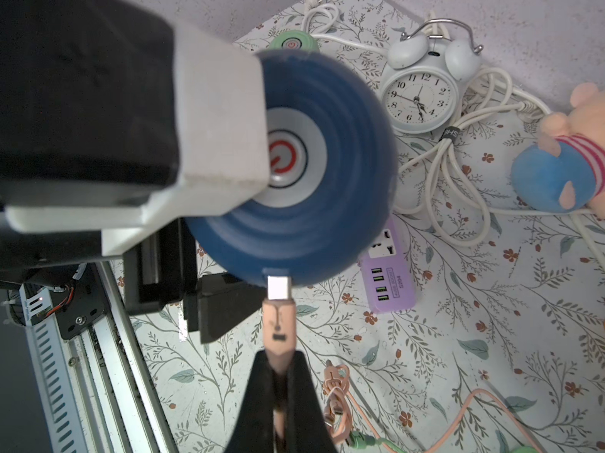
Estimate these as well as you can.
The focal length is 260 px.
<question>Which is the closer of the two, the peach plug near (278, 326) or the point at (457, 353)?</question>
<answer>peach plug near (278, 326)</answer>
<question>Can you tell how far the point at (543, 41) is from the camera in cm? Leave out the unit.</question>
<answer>43.9</answer>
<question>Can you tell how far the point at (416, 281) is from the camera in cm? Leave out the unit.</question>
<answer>36.1</answer>
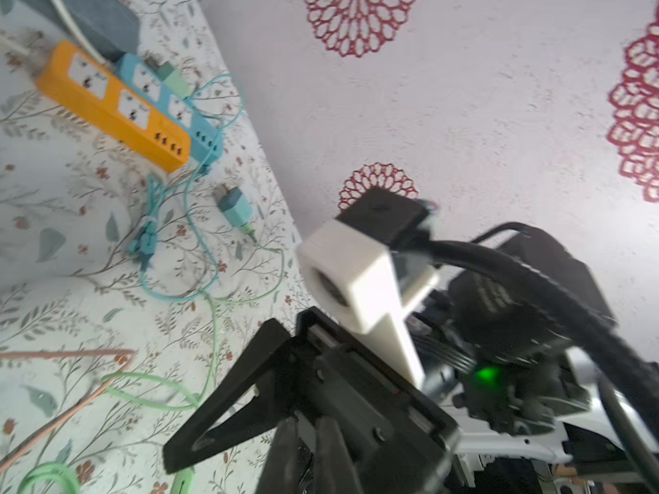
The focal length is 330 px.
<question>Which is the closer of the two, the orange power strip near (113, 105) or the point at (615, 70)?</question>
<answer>orange power strip near (113, 105)</answer>
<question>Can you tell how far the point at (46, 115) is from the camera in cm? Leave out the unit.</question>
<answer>30.4</answer>
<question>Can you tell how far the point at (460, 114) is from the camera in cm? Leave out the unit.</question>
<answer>59.5</answer>
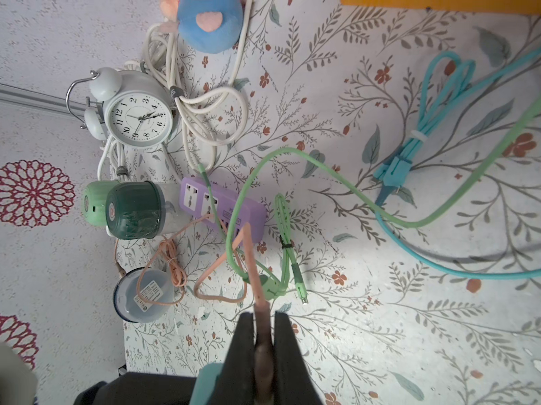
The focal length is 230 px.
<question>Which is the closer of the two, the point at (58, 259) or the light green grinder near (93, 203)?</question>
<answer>light green grinder near (93, 203)</answer>
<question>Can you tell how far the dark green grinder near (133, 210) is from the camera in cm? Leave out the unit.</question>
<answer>32.2</answer>
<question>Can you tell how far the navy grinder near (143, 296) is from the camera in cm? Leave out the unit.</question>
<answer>37.8</answer>
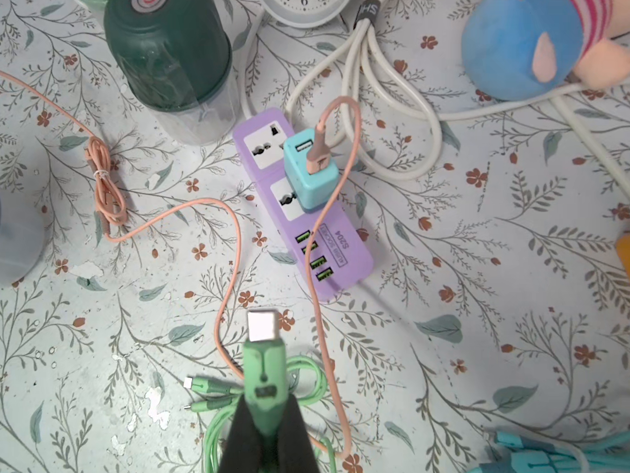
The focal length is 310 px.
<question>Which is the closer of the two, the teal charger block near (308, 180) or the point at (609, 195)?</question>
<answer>teal charger block near (308, 180)</answer>
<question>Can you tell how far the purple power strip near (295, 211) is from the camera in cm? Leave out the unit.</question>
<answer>24.3</answer>
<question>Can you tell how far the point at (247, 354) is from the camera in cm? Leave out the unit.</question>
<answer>7.4</answer>
